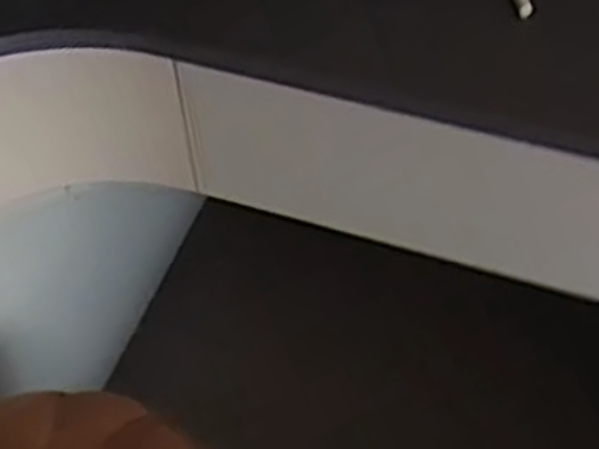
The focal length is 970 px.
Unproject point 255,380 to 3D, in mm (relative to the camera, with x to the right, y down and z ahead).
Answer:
(-69, 240, 1480)

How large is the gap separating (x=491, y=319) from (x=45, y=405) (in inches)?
24.95

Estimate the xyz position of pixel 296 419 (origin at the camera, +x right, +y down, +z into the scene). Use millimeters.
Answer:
(-4, 301, 1481)

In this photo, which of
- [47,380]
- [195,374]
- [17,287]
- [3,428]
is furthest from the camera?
[195,374]

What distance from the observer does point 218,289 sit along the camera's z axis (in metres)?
1.471

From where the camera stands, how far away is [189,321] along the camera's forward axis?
1.490 metres

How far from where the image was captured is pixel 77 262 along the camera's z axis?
1193 millimetres

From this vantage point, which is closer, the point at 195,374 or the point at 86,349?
the point at 86,349

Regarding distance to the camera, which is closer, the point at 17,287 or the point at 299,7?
the point at 299,7

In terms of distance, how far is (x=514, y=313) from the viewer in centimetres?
126.3

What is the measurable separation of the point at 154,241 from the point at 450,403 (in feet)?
1.578

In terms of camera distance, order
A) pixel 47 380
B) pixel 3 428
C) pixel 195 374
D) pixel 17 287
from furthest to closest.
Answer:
pixel 195 374 > pixel 47 380 > pixel 17 287 > pixel 3 428

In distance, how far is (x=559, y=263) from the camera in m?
0.808

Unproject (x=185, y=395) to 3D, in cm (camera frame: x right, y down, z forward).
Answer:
(-17.7, 26.6, 149.2)

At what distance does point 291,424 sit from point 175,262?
306 mm

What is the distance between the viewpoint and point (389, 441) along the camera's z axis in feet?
4.675

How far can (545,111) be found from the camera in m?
0.762

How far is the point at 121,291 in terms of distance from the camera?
4.455 ft

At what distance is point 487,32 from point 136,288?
2.504 feet

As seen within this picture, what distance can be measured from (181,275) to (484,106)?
0.776 m

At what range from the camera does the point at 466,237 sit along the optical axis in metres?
0.843

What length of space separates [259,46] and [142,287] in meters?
0.593
